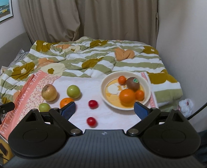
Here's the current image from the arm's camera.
Question: how much deeper in the frame is the spot at pixel 97,14 than the yellowish apple near 49,92
Answer: 782 millimetres.

Question: I need to know: is the bowl near 104,82 over 200 millimetres from the camera?
Answer: Yep.

Question: how far is it the kiwi near 132,83 to the white cloth near 115,117
Answer: 143 millimetres.

Question: Estimate how far the bowl near 104,82 lies from the yellowish apple near 49,92 in the physical scene.
Answer: 228 millimetres.

Question: Camera-to-spot at pixel 136,12 range?
Answer: 1045 millimetres.

Question: Compare the spot at pixel 89,42 with the white cloth near 115,117: which one is closer to the camera?
Answer: The white cloth near 115,117.

Question: Range to the kiwi near 132,83?
Answer: 372 millimetres.

